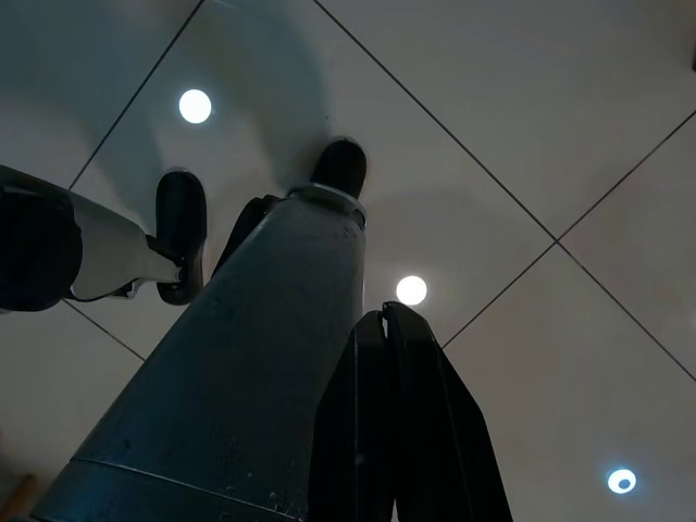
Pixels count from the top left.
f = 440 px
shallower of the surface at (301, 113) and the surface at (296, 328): The surface at (296, 328)
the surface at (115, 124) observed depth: 589 millimetres
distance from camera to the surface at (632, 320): 648 millimetres
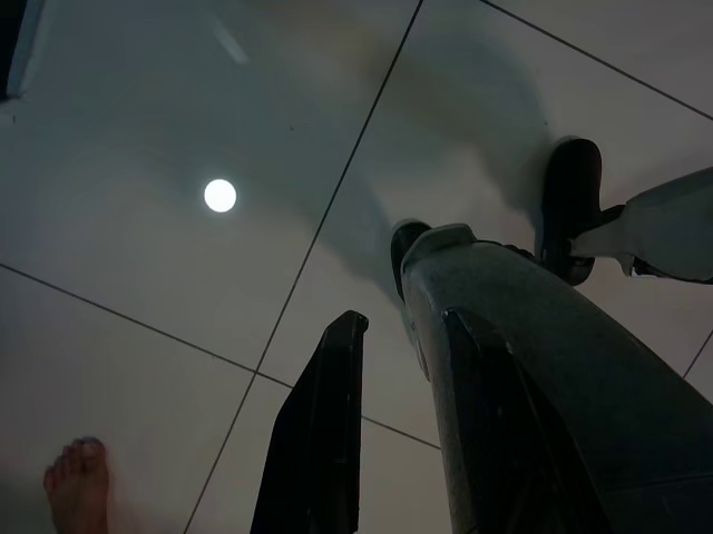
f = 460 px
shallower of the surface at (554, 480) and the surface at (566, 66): The surface at (554, 480)
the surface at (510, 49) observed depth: 541 millimetres
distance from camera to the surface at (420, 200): 578 millimetres
